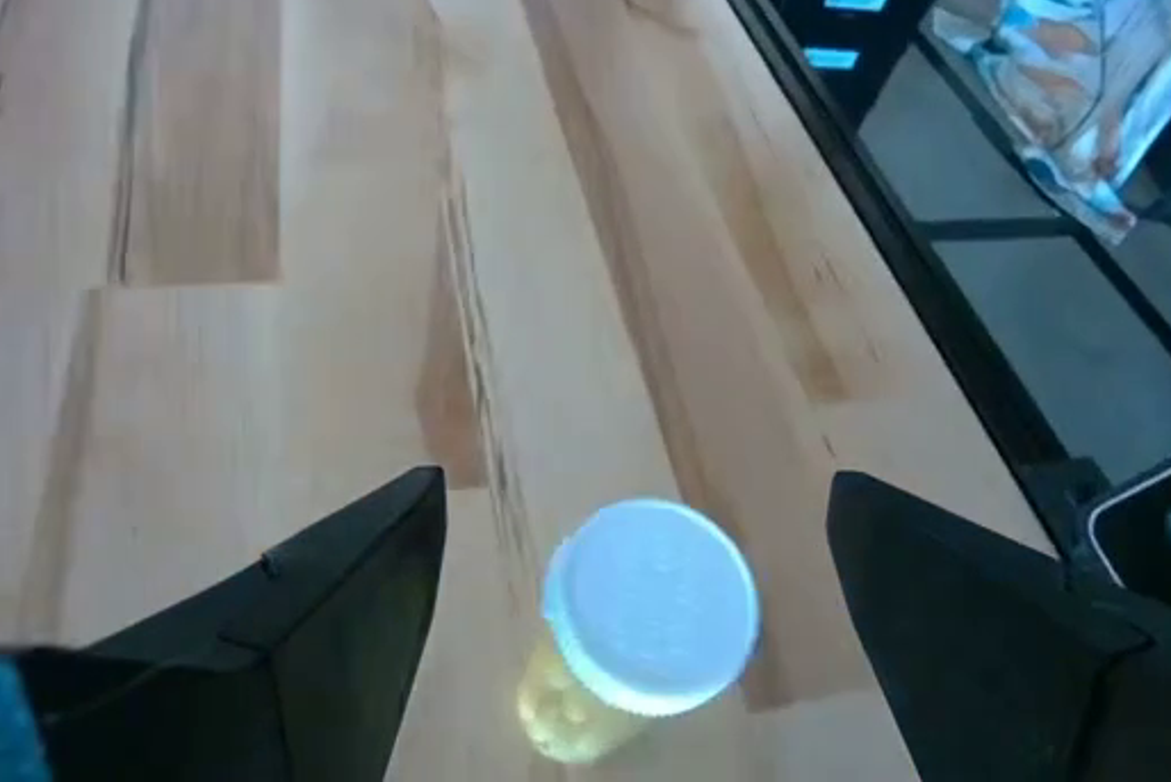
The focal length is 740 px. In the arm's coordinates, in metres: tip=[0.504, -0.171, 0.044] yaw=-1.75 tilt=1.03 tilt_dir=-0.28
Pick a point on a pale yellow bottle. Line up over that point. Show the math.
Pale yellow bottle: at (648, 612)
Spot straight below the gripper: (654, 506)
Gap right in the picture ≈ -0.004 m
Gap up in the picture ≈ -0.018 m
Picture right, in the arm's axes = (cos(yaw), sin(yaw)) = (cos(-1.75), sin(-1.75)) = (-0.178, -0.984)
Picture up, in the arm's axes = (-sin(yaw), cos(yaw)) = (0.984, -0.178)
Move = gap right × picture right + gap up × picture up = -0.004 × (-0.178, -0.984) + (-0.018) × (0.984, -0.178) = (-0.017, 0.007) m
Target = tip + move = (0.504, -0.171) + (-0.017, 0.007) = (0.487, -0.164) m
Length of the move = √((-0.017)² + 0.007²) = 0.018 m
Lined up before moving (within 0.02 m)? 0.018 < 0.02, so yes
